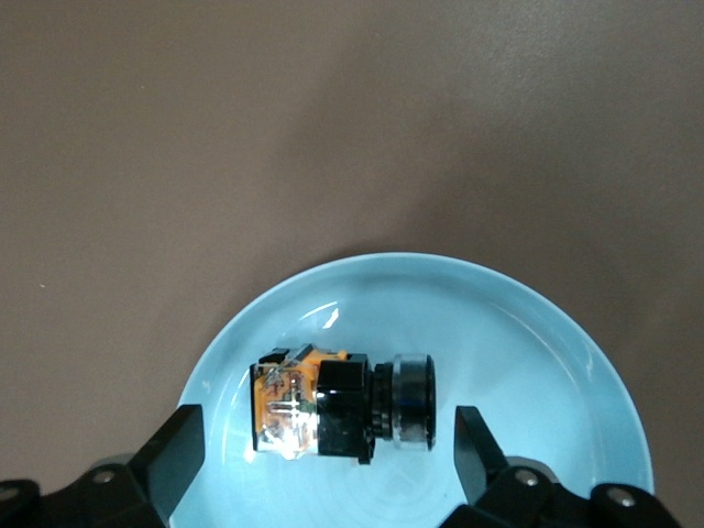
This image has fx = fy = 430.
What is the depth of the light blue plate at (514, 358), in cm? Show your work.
Actual size ≈ 16.7 cm
Edge pixels: (185, 390), (625, 390)
Size in pixels = 625 - 185 = 440 px
Depth = focal length * actual size / size in pixels = 430 * 16.7 / 440 = 16.3 cm
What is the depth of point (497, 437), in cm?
16.8
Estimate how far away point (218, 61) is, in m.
0.178
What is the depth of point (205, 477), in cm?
17.4
